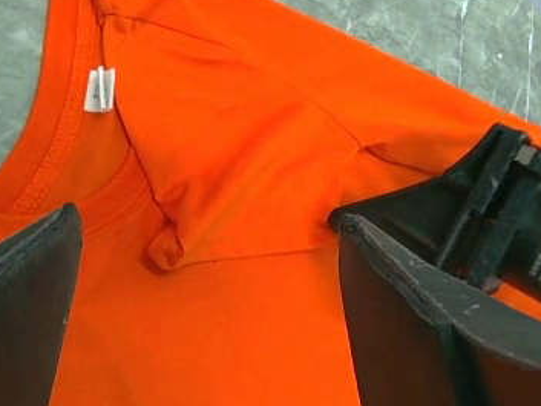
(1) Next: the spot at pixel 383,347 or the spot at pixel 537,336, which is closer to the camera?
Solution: The spot at pixel 537,336
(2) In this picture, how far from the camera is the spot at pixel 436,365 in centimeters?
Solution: 8.3 centimeters
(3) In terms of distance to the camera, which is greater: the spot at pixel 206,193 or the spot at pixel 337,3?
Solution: The spot at pixel 337,3
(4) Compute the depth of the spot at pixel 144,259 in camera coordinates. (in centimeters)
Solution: 35.0 centimeters
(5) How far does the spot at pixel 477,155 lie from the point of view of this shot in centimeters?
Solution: 33.1 centimeters
